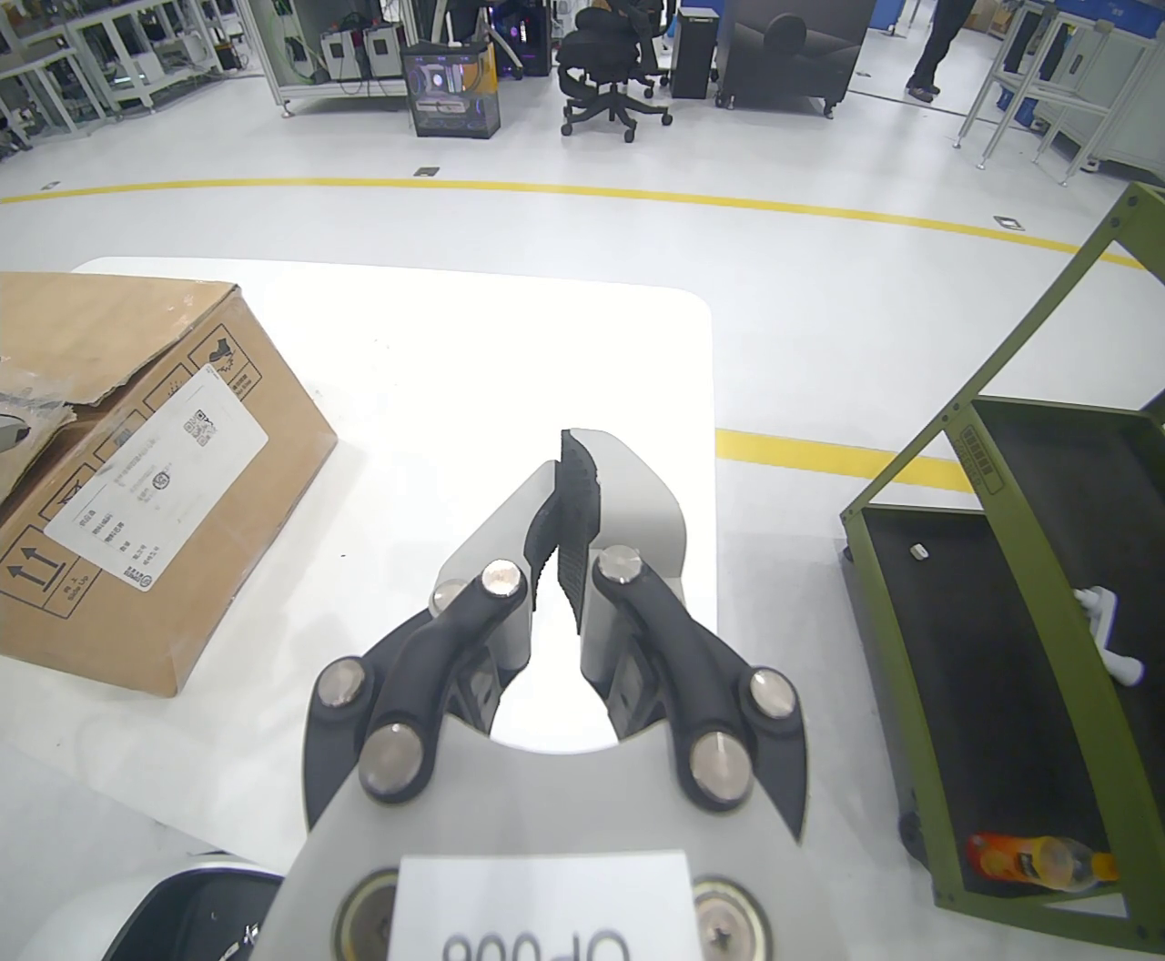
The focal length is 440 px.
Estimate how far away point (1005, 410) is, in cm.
62.0
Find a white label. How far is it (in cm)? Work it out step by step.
Position in the image: (159, 485)
Edge pixels: (92, 563), (241, 400)
Apparent span = sqrt((241 - 92)**2 + (563 - 400)**2) = 221 px
Real span ~ 12.8 cm
Distance = focal length * real span / apparent span = 440 * 12.8 / 221 = 25.5 cm
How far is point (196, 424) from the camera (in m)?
0.272
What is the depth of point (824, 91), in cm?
260.5
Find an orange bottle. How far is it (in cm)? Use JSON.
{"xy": [993, 855], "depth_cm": 52.3}
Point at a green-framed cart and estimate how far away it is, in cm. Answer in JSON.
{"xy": [1008, 729], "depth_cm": 65.4}
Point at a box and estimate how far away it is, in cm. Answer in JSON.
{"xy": [171, 445], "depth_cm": 26.0}
